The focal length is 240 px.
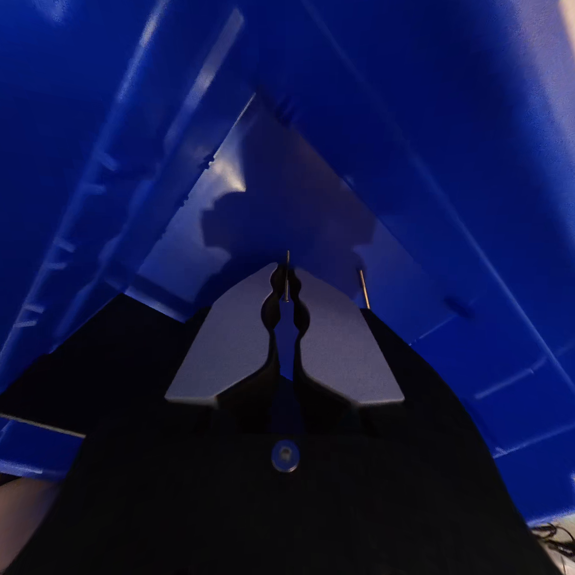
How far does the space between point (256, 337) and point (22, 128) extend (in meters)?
0.066

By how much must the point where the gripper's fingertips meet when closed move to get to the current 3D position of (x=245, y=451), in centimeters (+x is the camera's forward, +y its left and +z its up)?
(-9.4, 0.8, -4.4)

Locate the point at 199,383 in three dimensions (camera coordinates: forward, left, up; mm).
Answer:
(66, 24, -26)

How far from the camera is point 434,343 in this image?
173 millimetres

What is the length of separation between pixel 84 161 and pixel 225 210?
0.084 m

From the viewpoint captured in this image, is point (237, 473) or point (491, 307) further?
point (491, 307)

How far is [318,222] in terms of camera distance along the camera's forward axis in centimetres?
13.3

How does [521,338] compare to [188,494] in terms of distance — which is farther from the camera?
[521,338]

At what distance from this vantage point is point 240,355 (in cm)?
7.5

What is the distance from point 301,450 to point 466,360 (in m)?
0.151

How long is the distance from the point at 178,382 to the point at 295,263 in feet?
0.314

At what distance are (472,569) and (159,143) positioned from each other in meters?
0.104

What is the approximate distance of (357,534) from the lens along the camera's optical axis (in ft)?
0.129

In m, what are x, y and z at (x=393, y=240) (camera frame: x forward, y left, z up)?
(0.141, -0.062, 0.027)

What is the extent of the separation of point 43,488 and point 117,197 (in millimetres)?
358

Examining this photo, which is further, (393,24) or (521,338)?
(521,338)

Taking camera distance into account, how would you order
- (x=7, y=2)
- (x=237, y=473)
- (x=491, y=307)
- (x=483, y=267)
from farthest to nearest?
(x=491, y=307), (x=483, y=267), (x=237, y=473), (x=7, y=2)

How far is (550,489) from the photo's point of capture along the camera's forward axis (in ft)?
0.354

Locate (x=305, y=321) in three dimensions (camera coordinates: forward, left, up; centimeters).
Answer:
(9.3, -0.7, -1.3)

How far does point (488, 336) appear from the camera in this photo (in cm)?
14.8

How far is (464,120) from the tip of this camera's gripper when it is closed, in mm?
111

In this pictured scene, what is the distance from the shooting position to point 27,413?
84mm

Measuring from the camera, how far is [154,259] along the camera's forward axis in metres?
0.139

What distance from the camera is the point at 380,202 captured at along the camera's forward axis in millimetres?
106

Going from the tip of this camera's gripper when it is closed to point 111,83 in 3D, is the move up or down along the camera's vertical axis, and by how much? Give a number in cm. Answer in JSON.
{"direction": "up", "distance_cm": 2.2}

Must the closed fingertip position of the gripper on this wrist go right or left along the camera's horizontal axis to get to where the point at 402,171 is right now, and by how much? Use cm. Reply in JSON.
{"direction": "right", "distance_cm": 3.0}

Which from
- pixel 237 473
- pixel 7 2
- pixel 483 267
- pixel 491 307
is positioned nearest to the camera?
pixel 7 2
